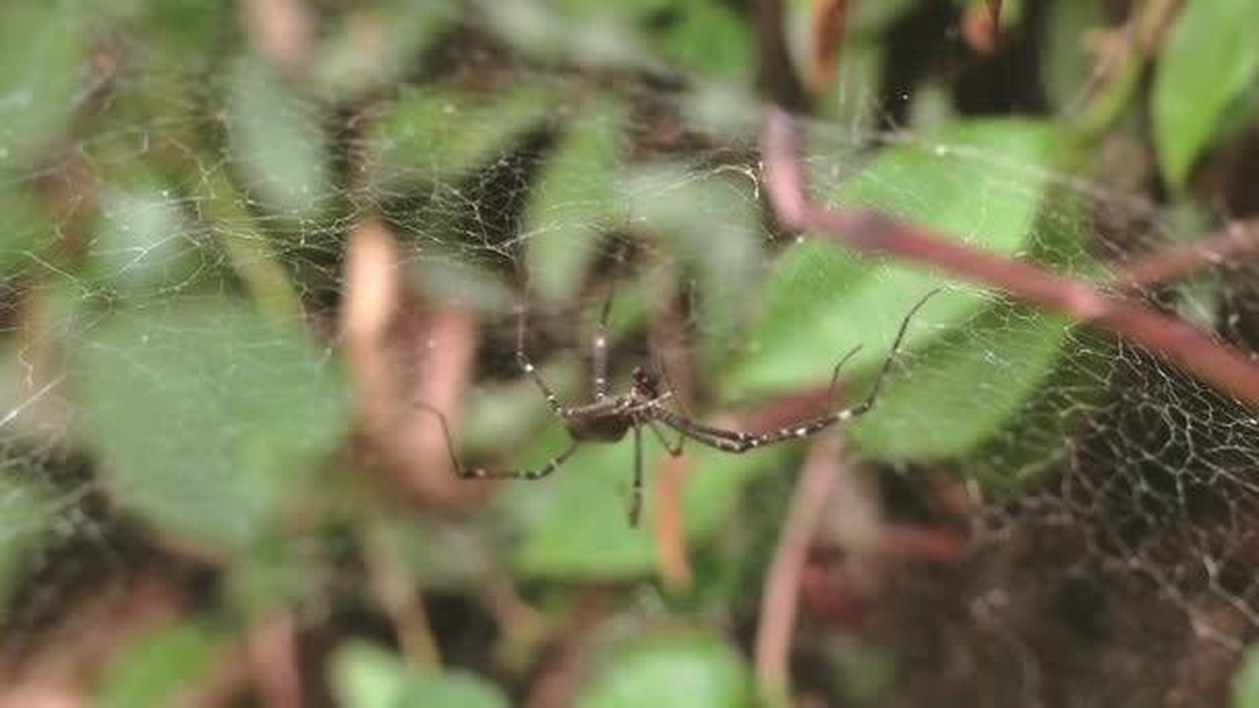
Input: I'm about to grab the young leaf at <203, 415>. How wide is it?
Output: 0.023 m
Input: What is the depth value of the reddish brown branch at <792, 568>?
Output: 0.197 m
